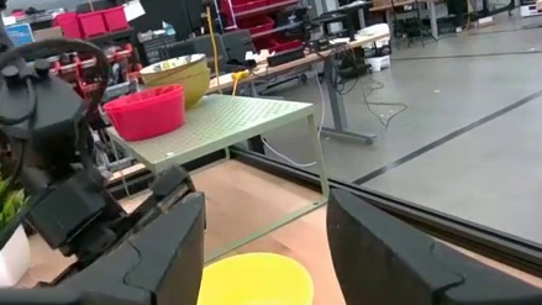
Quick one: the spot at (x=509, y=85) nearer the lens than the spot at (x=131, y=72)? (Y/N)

N

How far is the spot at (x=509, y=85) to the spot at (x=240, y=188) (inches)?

129.8 inches

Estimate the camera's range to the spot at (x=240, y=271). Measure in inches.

14.6 inches

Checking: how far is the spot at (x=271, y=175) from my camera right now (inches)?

26.5 inches

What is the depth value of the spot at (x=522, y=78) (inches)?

133.1 inches

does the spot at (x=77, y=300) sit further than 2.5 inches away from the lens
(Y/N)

N

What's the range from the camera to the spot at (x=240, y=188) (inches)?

25.8 inches

